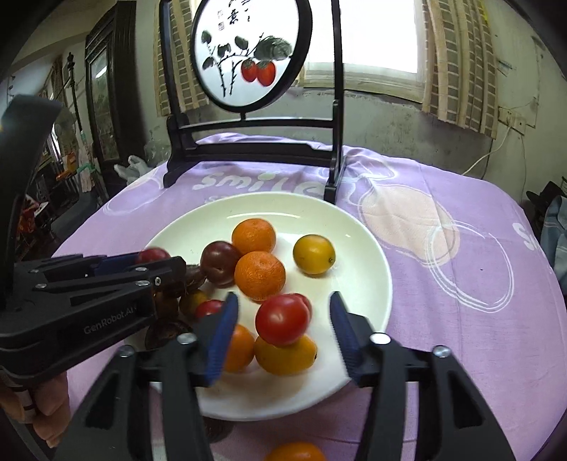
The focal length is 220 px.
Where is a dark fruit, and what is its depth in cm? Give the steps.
Pixel: (219, 258)
Endpoints: (213, 284), (225, 241)
Span in pixels = √((225 - 213)² + (284 - 241)²) = 45 px
Physical span ≈ 4.1 cm
Depth = focal length × physical span / span in pixels = 220 × 4.1 / 45 = 20.0 cm
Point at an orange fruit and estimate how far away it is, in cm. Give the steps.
Pixel: (258, 272)
Endpoints: (241, 290), (278, 259)
Span in pixels = √((278 - 241)² + (290 - 259)²) = 48 px
Physical span ≈ 4.1 cm
Depth = focal length × physical span / span in pixels = 220 × 4.1 / 48 = 18.8 cm
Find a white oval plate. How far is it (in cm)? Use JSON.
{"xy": [252, 394], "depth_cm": 12.5}
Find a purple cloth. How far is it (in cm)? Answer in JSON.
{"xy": [449, 271], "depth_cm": 19.4}
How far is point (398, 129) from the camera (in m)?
0.752
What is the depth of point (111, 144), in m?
1.059
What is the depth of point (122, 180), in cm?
119.4
